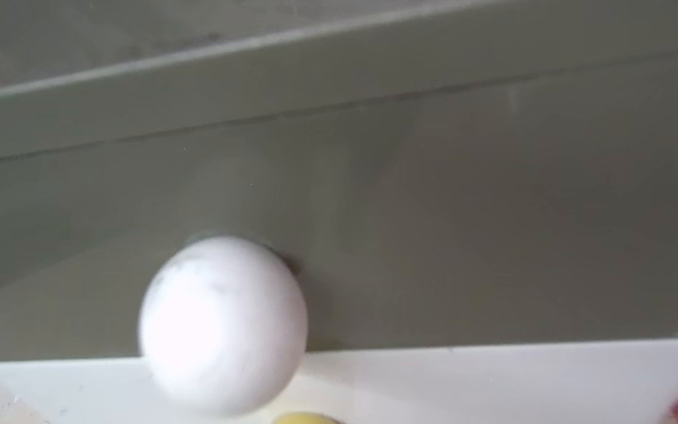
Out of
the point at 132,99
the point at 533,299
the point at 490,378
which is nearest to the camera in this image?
the point at 132,99

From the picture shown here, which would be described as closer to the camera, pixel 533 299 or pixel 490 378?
pixel 533 299

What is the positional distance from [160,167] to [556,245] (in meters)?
0.064

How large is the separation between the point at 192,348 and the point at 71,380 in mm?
80

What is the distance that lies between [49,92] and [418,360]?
8.5 centimetres

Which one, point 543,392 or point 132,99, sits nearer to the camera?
point 132,99

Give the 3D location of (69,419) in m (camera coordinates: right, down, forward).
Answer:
(-0.089, 0.064, 0.144)

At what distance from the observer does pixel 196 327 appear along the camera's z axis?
0.068 m

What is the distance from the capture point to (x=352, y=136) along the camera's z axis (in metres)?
0.068

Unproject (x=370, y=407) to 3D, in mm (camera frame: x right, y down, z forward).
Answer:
(8, 49, 125)

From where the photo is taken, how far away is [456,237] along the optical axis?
0.080m

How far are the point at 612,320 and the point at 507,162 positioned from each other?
0.148ft

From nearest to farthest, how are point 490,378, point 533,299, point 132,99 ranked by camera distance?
point 132,99 < point 533,299 < point 490,378

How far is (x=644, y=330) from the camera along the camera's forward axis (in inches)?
3.78

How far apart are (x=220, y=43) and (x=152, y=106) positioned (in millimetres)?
13

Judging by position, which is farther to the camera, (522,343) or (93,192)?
(522,343)

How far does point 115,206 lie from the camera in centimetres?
7.9

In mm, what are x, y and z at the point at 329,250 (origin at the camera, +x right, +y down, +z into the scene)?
(-2, 7, 83)

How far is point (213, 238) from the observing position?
80mm

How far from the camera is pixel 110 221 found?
3.19 inches

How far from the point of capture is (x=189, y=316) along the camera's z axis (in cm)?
6.9

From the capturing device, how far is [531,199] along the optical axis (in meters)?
0.074

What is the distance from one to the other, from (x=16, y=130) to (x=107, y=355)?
6.1cm
